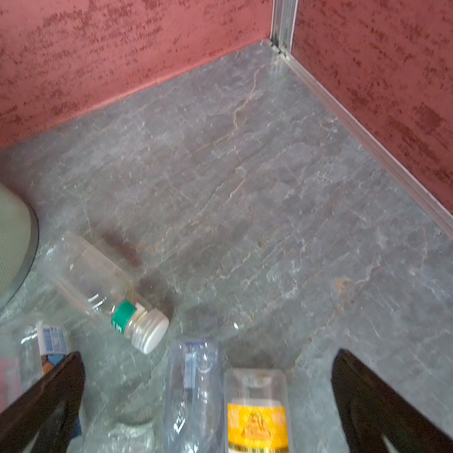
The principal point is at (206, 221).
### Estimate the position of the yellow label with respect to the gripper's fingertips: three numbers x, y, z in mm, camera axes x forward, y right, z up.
(114, 43, -107)

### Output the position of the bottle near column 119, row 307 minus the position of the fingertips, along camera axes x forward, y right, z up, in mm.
(175, -89, -36)

